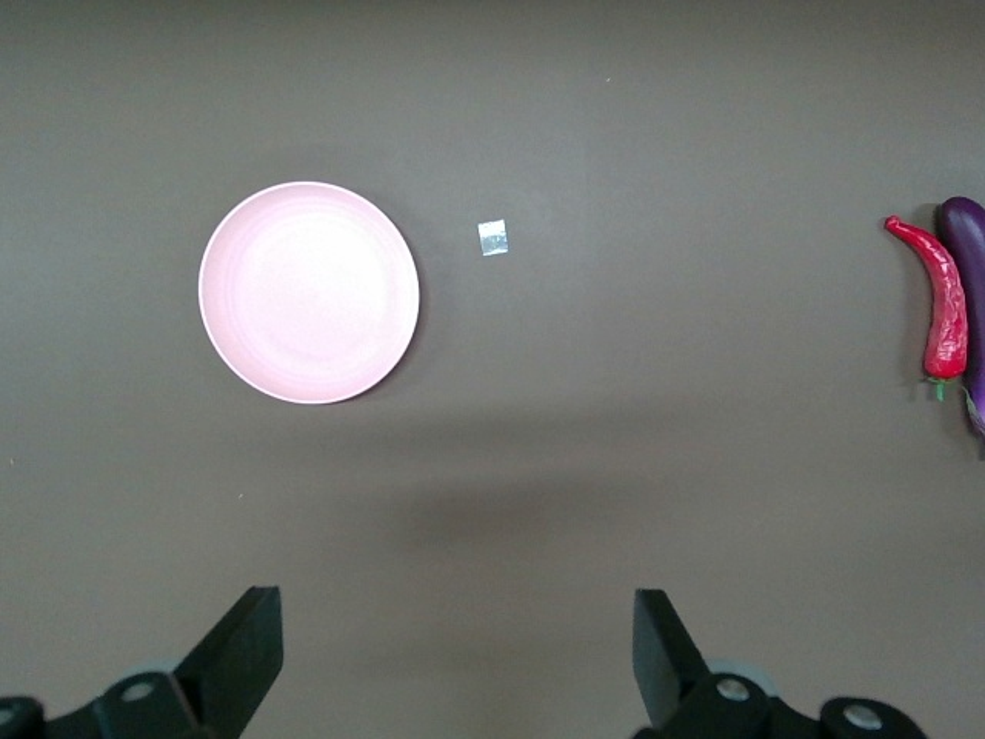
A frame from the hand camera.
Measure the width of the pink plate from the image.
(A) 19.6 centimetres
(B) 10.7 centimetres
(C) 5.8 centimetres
(A)
